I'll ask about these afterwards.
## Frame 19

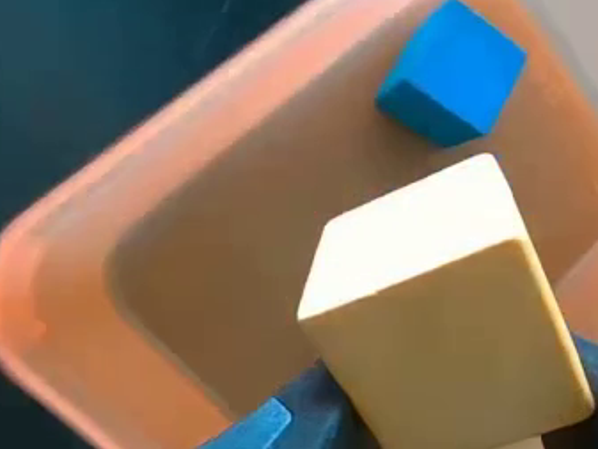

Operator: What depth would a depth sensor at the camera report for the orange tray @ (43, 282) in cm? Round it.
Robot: 18 cm
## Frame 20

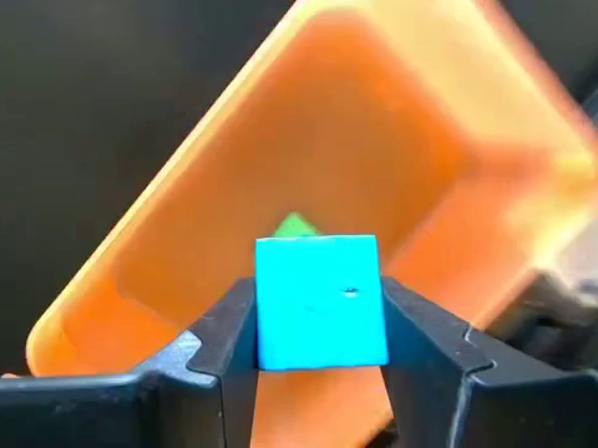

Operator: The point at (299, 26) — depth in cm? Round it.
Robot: 18 cm
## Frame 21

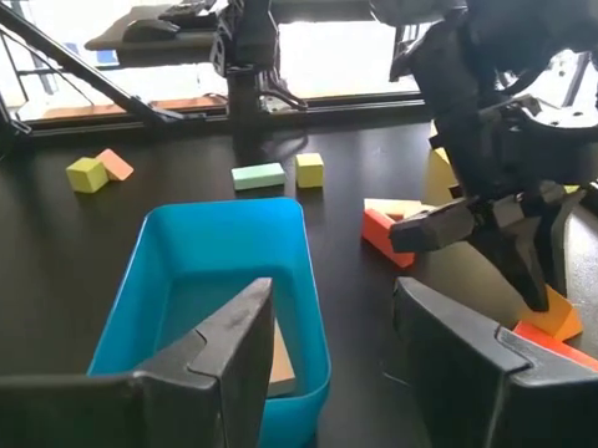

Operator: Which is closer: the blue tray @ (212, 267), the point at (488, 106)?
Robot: the point at (488, 106)
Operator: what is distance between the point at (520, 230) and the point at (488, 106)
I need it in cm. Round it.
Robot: 9 cm
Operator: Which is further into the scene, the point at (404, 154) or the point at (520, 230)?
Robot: the point at (404, 154)
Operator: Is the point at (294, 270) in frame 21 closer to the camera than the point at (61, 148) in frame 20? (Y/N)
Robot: N
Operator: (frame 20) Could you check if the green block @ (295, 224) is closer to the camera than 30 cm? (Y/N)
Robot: Y
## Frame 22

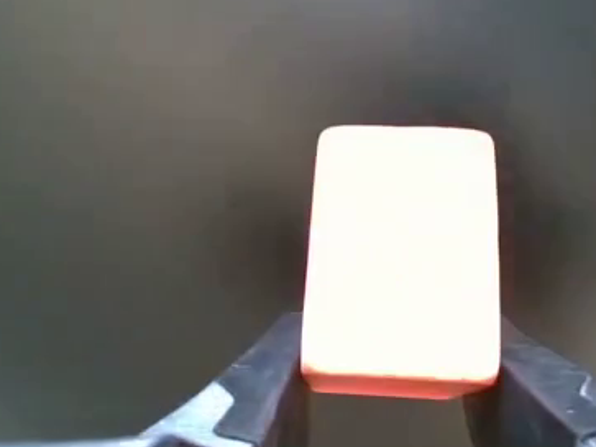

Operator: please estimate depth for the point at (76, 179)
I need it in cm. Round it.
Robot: 14 cm
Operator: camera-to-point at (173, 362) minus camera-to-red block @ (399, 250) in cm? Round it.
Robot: 6 cm
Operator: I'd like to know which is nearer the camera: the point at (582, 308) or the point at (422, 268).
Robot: the point at (422, 268)
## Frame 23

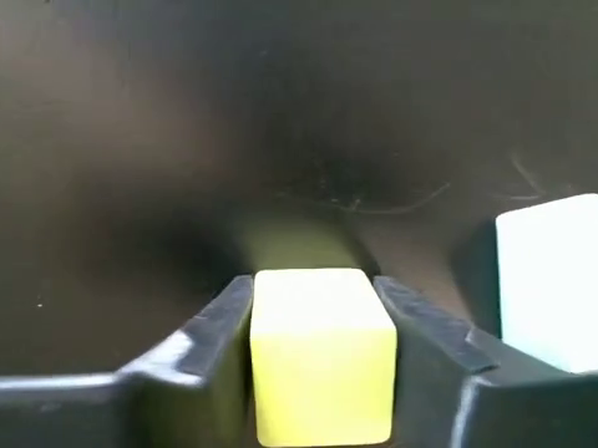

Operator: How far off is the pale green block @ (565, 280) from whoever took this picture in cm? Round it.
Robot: 10 cm
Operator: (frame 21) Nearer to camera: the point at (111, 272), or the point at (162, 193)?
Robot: the point at (111, 272)
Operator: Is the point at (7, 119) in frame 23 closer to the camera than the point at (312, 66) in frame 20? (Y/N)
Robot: Y
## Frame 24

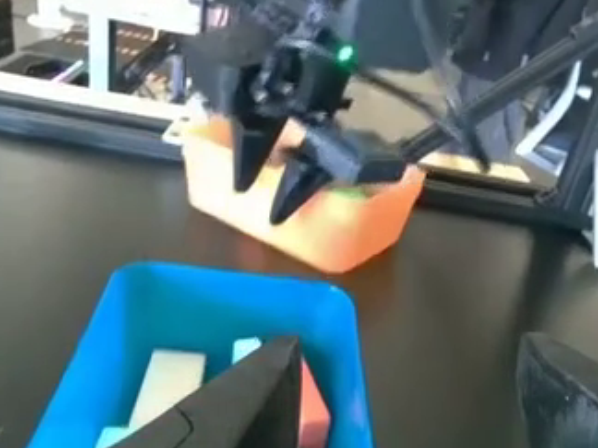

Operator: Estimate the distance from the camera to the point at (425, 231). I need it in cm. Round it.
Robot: 57 cm
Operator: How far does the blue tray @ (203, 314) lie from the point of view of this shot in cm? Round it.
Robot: 33 cm
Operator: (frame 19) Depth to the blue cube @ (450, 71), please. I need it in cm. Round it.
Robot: 16 cm
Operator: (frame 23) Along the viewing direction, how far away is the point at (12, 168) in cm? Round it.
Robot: 10 cm
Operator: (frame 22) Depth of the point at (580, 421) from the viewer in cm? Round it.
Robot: 6 cm
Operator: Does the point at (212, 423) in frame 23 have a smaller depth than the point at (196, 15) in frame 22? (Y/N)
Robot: Y
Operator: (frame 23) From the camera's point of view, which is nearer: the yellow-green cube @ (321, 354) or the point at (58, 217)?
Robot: the yellow-green cube @ (321, 354)
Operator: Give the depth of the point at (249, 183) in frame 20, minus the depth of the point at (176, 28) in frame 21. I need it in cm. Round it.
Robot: -72 cm
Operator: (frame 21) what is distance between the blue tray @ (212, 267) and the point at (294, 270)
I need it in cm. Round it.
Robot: 8 cm
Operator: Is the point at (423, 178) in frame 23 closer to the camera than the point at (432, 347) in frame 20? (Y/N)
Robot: N
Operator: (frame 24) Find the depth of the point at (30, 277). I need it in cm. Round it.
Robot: 42 cm
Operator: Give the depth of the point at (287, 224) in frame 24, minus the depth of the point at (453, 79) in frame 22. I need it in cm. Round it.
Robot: 37 cm
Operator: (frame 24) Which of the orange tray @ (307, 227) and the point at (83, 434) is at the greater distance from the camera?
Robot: the orange tray @ (307, 227)
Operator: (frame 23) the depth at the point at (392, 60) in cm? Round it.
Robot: 11 cm
